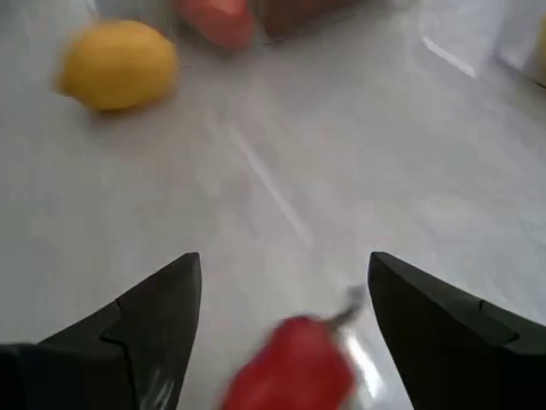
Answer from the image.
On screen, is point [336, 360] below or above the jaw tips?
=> Below.
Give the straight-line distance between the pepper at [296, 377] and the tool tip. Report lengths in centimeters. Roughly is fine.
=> 6 centimeters.
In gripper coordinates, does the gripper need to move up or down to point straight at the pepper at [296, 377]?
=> Down.
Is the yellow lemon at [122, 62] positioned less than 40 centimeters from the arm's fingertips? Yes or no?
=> Yes.
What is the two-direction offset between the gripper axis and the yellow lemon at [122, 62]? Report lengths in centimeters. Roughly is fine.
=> 9 centimeters left, then 6 centimeters up.
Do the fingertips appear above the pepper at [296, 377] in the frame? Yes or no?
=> Yes.
